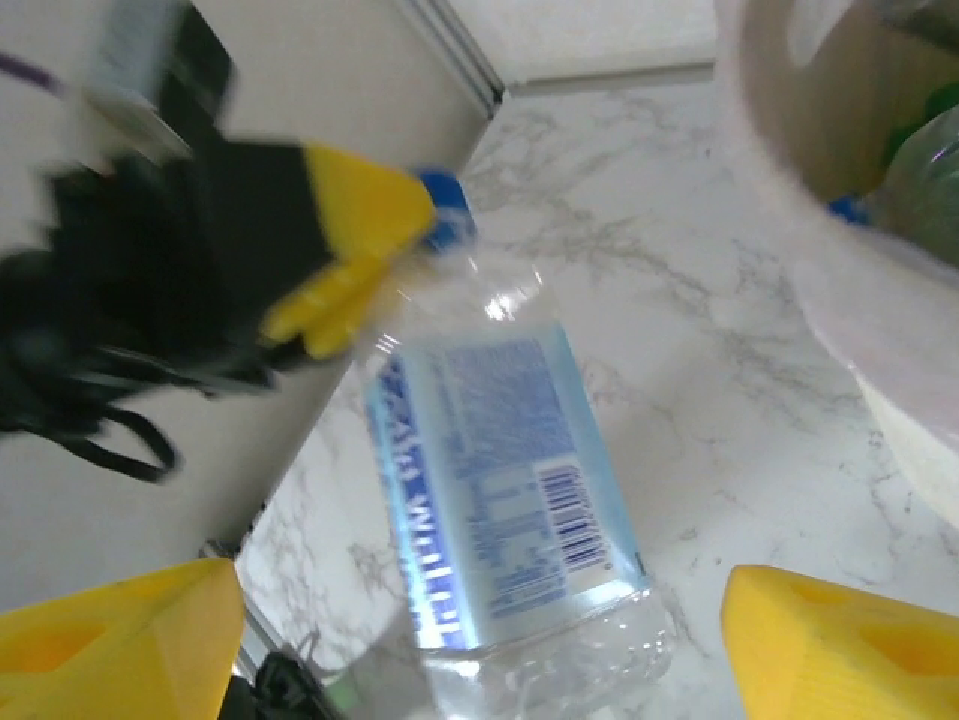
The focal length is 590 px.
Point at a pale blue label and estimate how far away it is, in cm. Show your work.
Position in the image: (517, 543)
Edge pixels: (470, 338), (537, 632)
Apparent size = √((537 - 470)² + (632 - 338)²) = 302 px
Actual size ≈ 7.6 cm
Distance = focal length · actual size / apparent size = 590 · 7.6 / 302 = 14.8 cm
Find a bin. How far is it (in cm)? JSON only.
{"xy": [817, 81], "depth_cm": 23.4}
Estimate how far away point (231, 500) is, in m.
0.749
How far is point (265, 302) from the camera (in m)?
0.160
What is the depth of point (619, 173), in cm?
61.5
